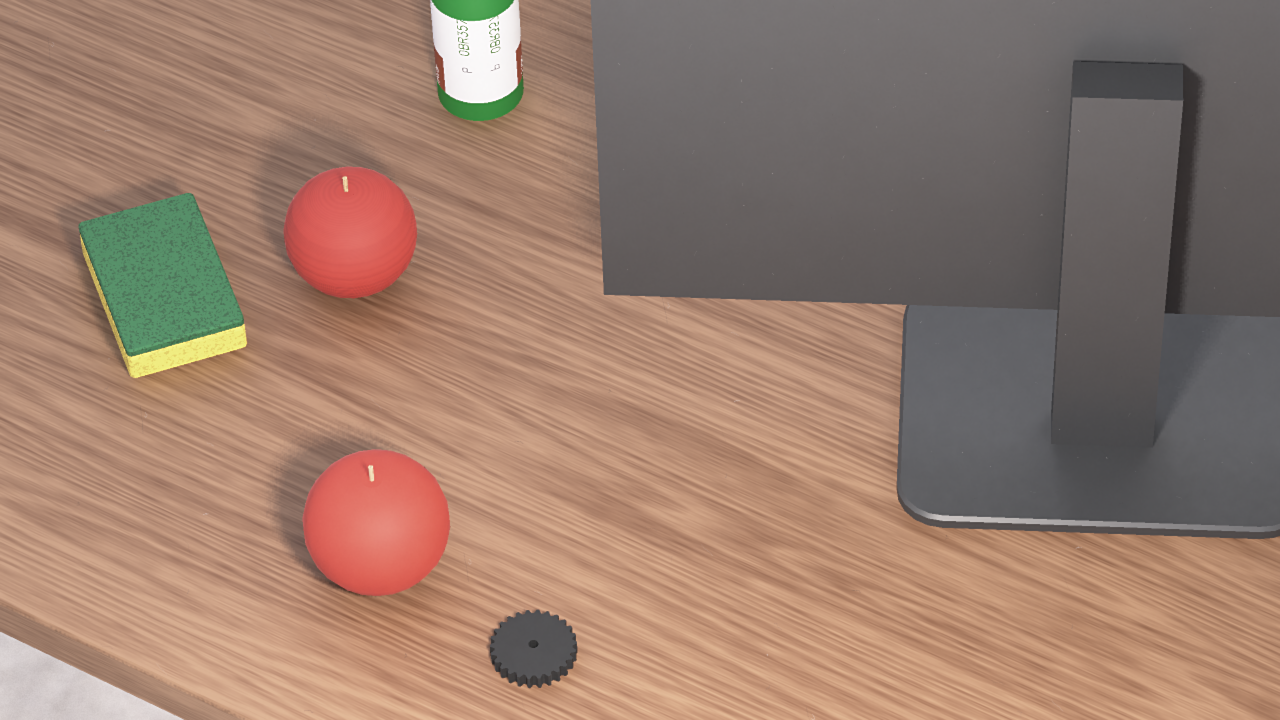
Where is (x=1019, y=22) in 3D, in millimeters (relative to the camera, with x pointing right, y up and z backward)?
(190, 169, -2399)

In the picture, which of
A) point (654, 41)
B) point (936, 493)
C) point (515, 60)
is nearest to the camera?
point (654, 41)

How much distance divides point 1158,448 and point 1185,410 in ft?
0.103

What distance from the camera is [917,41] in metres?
2.414

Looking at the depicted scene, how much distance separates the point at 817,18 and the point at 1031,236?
7.60 inches

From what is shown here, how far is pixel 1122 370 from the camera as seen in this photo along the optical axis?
2.554 meters

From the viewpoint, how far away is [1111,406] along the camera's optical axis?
2576 millimetres

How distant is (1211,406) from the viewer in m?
2.618

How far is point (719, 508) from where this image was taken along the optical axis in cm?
259.2

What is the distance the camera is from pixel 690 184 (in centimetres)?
250.5

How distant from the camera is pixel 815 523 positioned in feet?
8.477

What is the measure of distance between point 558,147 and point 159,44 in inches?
9.95

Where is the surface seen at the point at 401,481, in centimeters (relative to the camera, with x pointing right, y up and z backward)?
(-12.5, -6.4, -251.9)

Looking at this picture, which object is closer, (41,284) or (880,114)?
(880,114)

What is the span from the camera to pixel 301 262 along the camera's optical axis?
2664mm

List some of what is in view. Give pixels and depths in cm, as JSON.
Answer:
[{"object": "gear", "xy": [533, 648], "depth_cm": 252.3}]

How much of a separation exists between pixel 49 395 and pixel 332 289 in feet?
0.548

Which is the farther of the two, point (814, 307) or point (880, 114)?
point (814, 307)
